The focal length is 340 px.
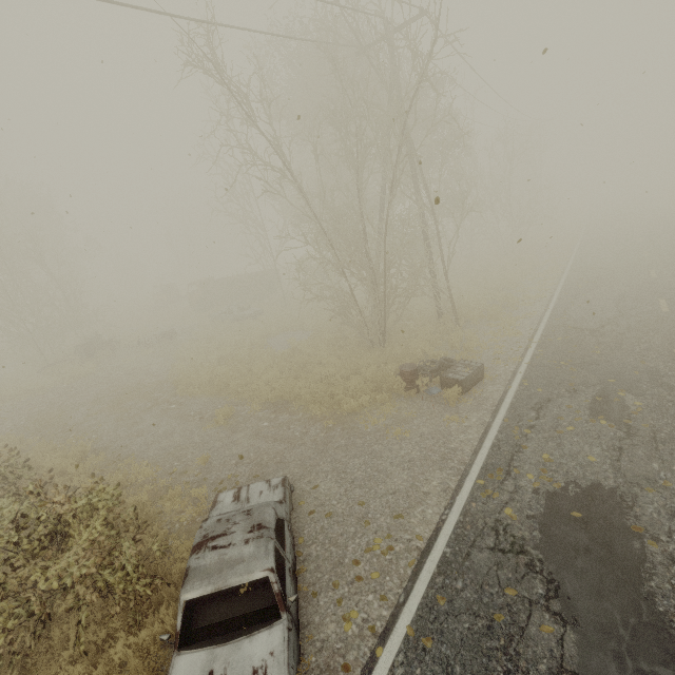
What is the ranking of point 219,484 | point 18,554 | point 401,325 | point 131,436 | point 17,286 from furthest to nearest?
point 17,286, point 401,325, point 131,436, point 219,484, point 18,554

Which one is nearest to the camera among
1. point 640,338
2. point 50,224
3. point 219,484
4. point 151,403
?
point 219,484

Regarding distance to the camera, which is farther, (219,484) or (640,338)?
(640,338)

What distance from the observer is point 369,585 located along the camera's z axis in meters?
5.48

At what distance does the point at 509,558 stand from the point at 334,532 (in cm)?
305

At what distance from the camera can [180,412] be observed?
13.0 m

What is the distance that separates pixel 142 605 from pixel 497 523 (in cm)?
648

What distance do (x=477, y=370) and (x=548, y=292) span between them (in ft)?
32.7

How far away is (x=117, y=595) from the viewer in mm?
5551

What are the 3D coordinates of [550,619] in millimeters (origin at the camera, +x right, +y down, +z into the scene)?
(2787, 3700, 4426)

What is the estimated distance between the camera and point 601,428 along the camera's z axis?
7422 millimetres

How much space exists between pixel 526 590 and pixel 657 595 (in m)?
1.56

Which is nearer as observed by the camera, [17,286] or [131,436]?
[131,436]

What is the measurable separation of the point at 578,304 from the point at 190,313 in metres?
27.5

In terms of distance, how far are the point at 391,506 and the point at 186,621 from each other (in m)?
3.91

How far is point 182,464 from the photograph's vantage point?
9.87 m

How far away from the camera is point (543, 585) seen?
15.8ft

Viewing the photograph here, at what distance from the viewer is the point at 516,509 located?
19.8ft

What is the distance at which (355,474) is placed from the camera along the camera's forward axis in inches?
312

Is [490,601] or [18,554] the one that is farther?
[18,554]

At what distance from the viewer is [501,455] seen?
7.36m

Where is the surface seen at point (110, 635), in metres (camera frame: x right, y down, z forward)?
(-3.77, 4.95, 5.60)
